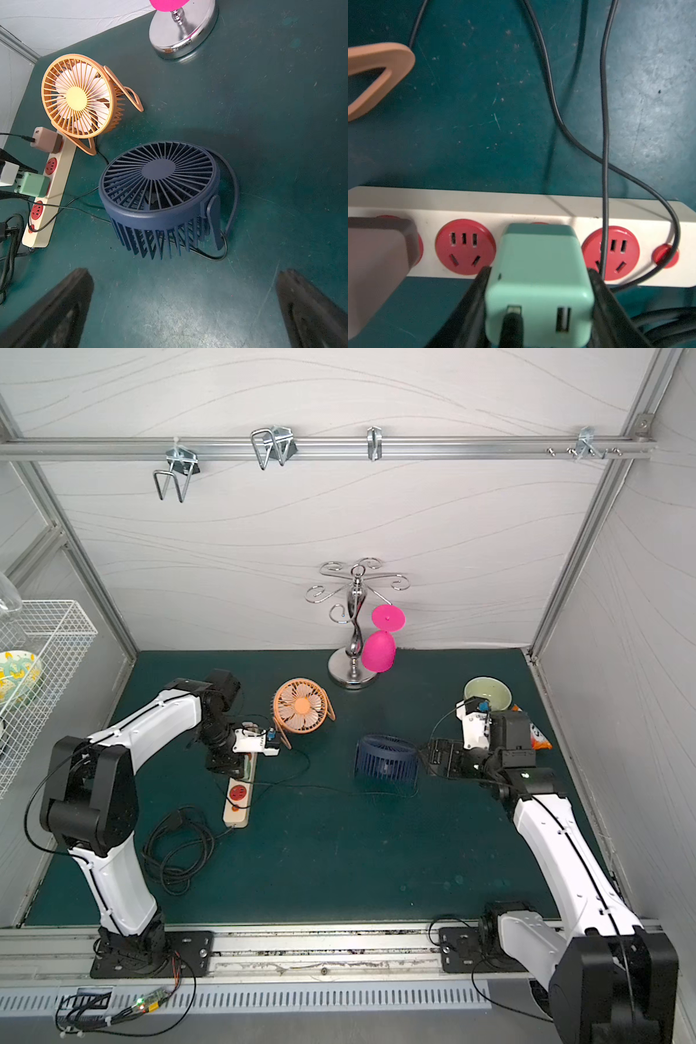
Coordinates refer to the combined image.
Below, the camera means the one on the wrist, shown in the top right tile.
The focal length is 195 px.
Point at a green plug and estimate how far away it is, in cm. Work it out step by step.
Position in the image: (538, 265)
Edges: (487, 283), (592, 288)
Size in pixels = √((592 − 487)² + (288 − 283)²) = 105 px
Actual size ≈ 3.8 cm
Distance from the camera = focal length × actual size ÷ size in pixels = 195 × 3.8 ÷ 105 = 7.1 cm
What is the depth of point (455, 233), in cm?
10.7
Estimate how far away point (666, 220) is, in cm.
11.2
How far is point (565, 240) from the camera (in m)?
0.093
